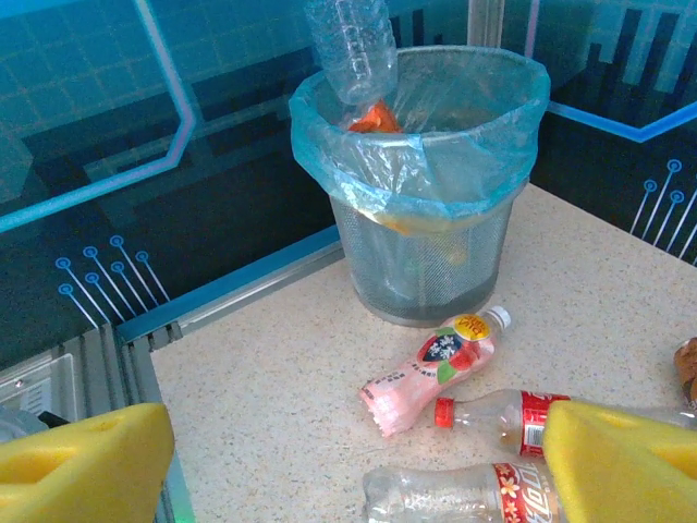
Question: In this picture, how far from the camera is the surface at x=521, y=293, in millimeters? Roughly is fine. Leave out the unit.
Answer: 592

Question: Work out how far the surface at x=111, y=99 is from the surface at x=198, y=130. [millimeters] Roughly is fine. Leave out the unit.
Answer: 108

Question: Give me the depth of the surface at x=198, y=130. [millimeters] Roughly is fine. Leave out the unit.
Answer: 578

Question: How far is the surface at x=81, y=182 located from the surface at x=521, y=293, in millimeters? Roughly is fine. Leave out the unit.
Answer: 601

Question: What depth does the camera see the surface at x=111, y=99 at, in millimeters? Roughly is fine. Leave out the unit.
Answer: 508

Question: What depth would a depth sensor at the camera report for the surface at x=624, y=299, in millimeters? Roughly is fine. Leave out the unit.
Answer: 561

